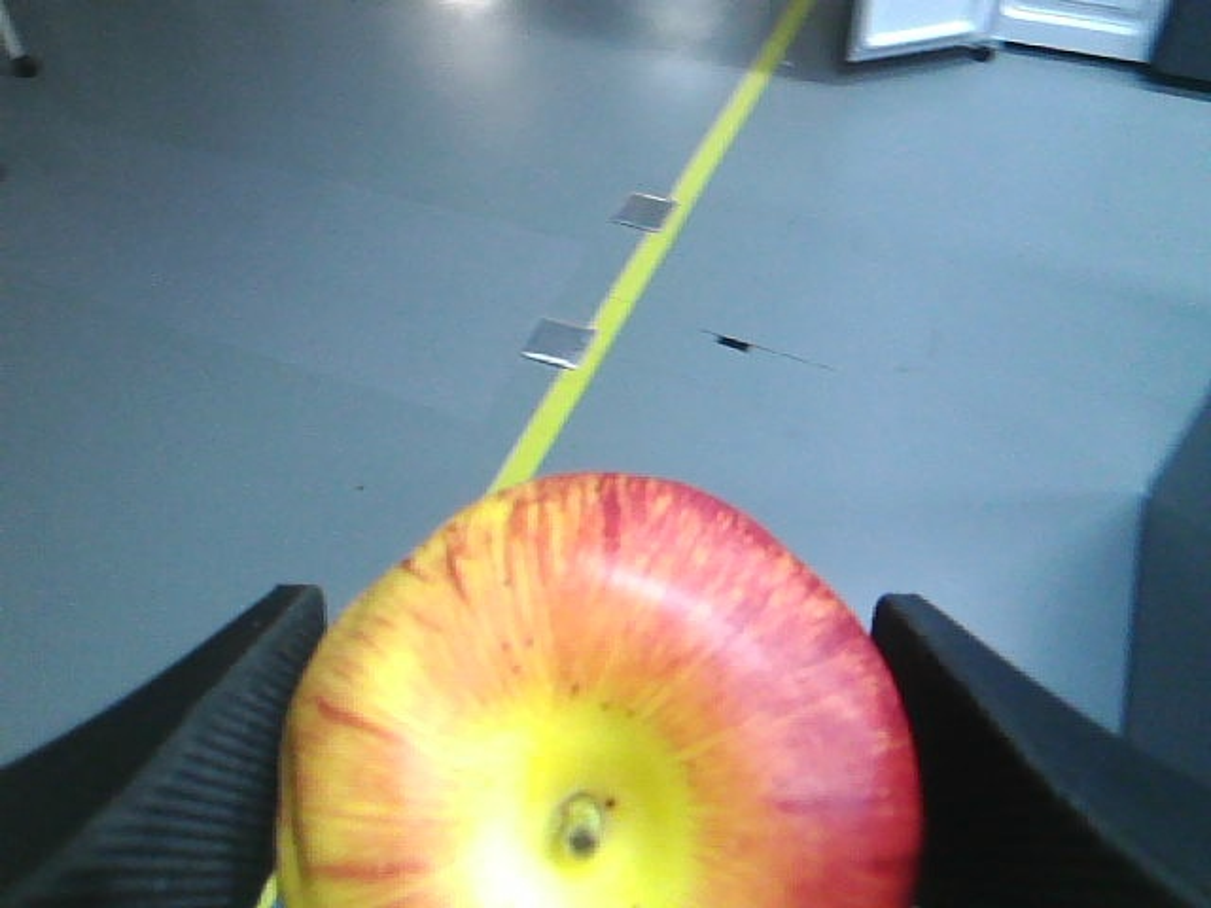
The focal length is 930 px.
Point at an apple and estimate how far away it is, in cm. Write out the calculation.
Position in the image: (598, 700)
Edge pixels: (298, 690), (894, 690)
Span in the image = 894 − 298 = 596 px
True span ≈ 6.7 cm
Distance from the camera = focal length × true span ÷ span in the image = 930 × 6.7 ÷ 596 = 10.5 cm
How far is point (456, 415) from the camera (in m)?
1.684
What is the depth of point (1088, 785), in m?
0.082
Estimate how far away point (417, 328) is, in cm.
184.1
